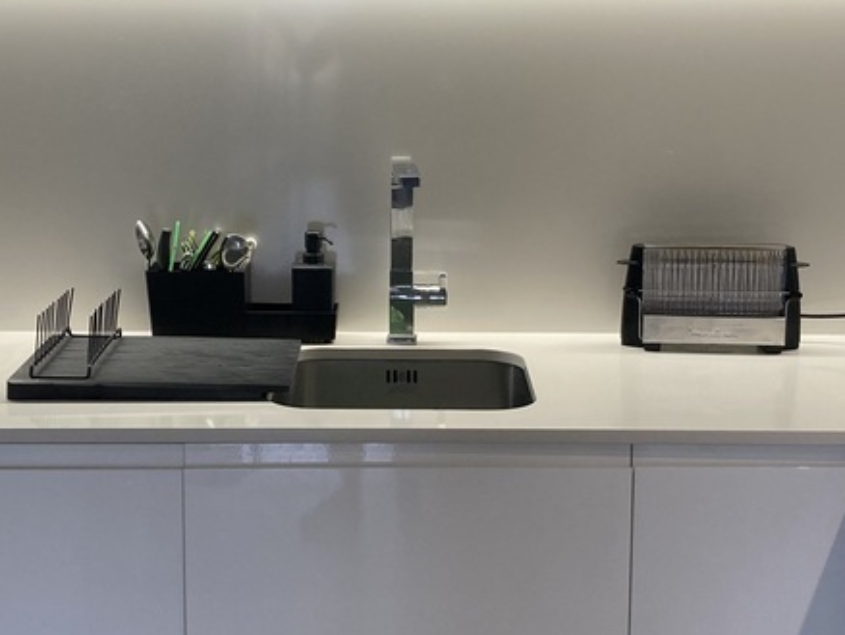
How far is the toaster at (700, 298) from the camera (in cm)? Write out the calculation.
Edge pixels: (622, 296), (801, 300)
True size ≈ 28.6 cm
Apparent size = √((801 − 622)² + (300 − 296)²) = 179 px
Focal length ≈ 1600 px
Distance from the camera = focal length × true size ÷ apparent size = 1600 × 28.6 ÷ 179 = 255.6 cm
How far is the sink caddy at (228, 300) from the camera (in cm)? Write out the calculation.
Edge pixels: (147, 309), (336, 305)
True size ≈ 30.9 cm
Apparent size = √((336 − 147)² + (309 − 305)²) = 189 px
Distance from the camera = focal length × true size ÷ apparent size = 1600 × 30.9 ÷ 189 = 261.6 cm
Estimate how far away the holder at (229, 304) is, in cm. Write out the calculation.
Edge pixels: (147, 304), (336, 305)
True size ≈ 31.0 cm
Apparent size = √((336 − 147)² + (305 − 304)²) = 189 px
Distance from the camera = focal length × true size ÷ apparent size = 1600 × 31.0 ÷ 189 = 262.4 cm
